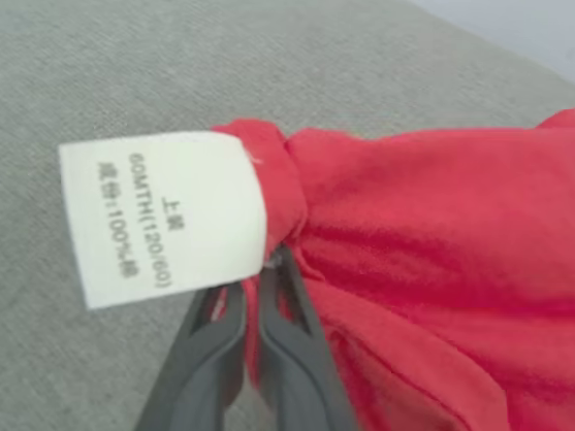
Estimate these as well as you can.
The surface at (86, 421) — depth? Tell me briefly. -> 5.7 in.
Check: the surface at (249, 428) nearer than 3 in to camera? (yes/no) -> No.
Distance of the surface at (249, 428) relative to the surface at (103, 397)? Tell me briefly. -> I'd say 1.8 in.
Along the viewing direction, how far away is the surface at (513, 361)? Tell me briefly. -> The depth is 5.2 in.
